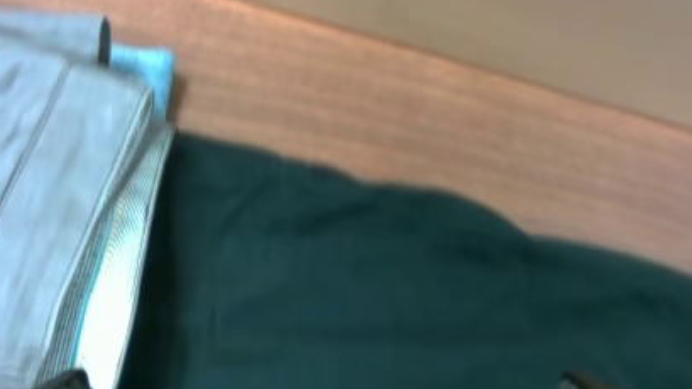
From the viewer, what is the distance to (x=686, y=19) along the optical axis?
379 mm

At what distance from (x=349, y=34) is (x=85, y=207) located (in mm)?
260

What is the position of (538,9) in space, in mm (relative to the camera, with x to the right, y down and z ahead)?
(133, -128, 386)

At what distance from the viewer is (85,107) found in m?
0.257

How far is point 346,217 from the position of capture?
372 millimetres

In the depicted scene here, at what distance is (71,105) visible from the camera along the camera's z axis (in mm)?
255

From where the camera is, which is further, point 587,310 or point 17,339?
point 587,310

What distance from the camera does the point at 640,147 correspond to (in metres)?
0.477

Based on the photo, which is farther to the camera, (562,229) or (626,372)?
(562,229)

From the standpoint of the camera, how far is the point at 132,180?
27.2cm

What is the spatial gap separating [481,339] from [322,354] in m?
0.109

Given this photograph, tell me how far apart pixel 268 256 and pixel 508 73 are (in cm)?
25.3

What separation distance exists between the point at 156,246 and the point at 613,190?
0.354 meters

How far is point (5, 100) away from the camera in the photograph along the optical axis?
0.247m

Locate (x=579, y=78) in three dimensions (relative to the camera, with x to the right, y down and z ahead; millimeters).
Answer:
(188, -94, 450)

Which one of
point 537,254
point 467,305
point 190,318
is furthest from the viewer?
point 537,254

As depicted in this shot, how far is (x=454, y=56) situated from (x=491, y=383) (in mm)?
249

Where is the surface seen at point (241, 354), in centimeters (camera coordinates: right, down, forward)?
(-6.2, 9.4, 31.8)

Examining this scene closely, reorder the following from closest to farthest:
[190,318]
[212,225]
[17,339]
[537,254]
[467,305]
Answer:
[17,339] → [190,318] → [212,225] → [467,305] → [537,254]

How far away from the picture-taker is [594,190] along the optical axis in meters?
0.444

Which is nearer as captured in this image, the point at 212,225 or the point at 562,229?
the point at 212,225

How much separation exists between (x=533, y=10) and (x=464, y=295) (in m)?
0.203

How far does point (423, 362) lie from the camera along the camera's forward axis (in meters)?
0.347
